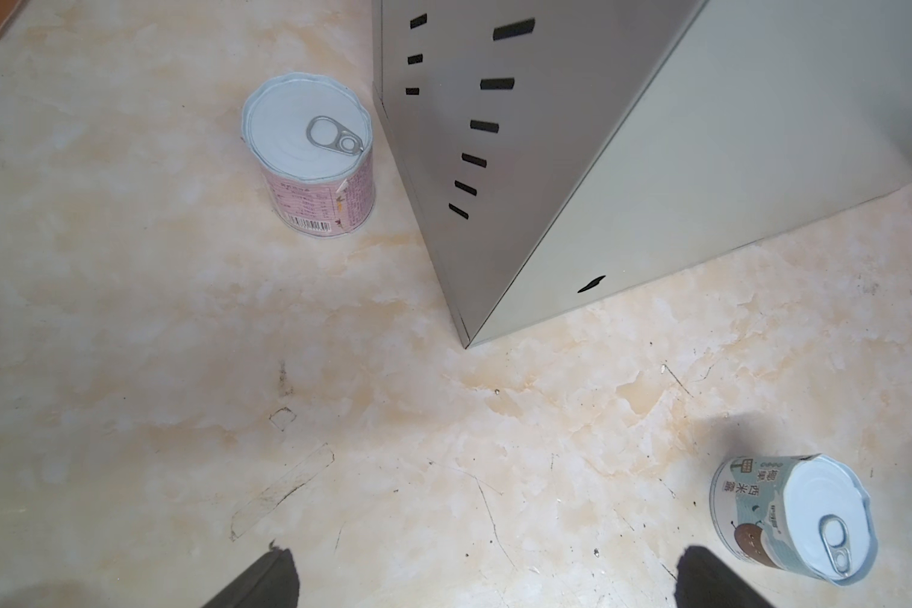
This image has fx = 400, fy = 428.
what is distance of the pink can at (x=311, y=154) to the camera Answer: 24.3cm
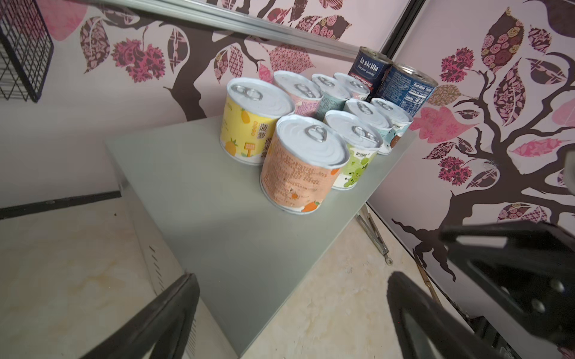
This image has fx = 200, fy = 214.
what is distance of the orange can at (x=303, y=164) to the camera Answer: 16.5cm
